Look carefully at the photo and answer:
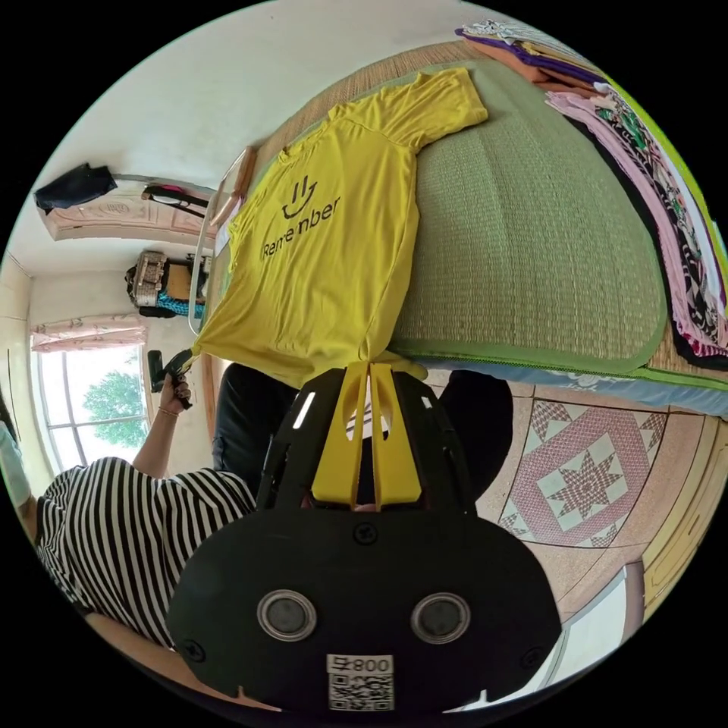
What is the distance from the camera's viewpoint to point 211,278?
1.017 meters

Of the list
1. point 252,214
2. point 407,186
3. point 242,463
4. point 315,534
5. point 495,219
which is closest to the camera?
point 315,534

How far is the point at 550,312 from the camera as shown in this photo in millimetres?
191

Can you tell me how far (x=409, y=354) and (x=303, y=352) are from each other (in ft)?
0.821

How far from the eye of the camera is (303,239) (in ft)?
1.520

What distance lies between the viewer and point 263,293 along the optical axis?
58.7cm

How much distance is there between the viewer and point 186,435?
9.406 feet

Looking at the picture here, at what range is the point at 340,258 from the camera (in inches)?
14.95

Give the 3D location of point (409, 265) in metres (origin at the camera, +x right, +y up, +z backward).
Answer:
(0.066, 0.159, -0.299)

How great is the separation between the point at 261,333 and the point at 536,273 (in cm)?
63.6

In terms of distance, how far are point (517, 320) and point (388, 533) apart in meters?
0.268

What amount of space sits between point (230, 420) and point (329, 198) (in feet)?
2.176

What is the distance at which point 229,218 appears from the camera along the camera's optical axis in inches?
33.34

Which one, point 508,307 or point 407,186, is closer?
point 508,307

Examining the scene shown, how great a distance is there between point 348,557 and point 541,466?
40.36 inches

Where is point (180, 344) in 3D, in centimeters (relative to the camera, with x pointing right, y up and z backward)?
(-311.0, 41.5, -270.1)

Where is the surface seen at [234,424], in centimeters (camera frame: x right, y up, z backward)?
(-39.2, -16.1, -54.5)

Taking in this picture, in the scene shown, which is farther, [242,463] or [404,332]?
[242,463]

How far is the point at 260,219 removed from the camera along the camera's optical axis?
24.57 inches

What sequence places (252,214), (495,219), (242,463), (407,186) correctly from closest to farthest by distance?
(495,219), (407,186), (242,463), (252,214)

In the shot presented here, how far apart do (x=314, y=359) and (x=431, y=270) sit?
0.290 m

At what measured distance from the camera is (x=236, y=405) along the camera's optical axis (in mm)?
569

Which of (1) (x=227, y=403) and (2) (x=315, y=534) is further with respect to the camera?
(1) (x=227, y=403)
